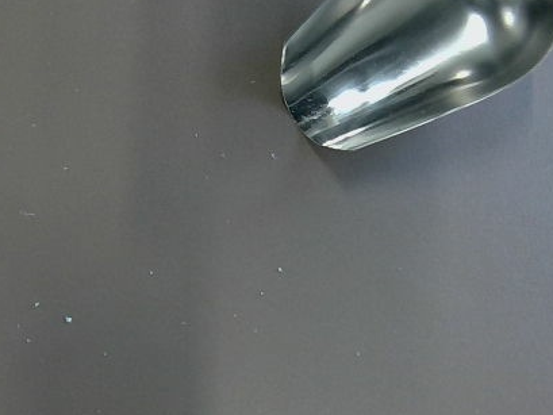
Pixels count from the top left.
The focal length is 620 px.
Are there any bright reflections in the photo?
Yes, there are bright glints of light in the upper right of the photo.
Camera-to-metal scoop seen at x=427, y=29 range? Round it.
About 0.33 m from the camera.
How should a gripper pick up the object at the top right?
Grip it firmly, as it may be slippery
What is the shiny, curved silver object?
A metal scoop
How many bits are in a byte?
Eight bits
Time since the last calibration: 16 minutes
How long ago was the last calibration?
The last calibration was 16 minutes ago.
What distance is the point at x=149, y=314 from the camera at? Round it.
Maybe 0.34 m.
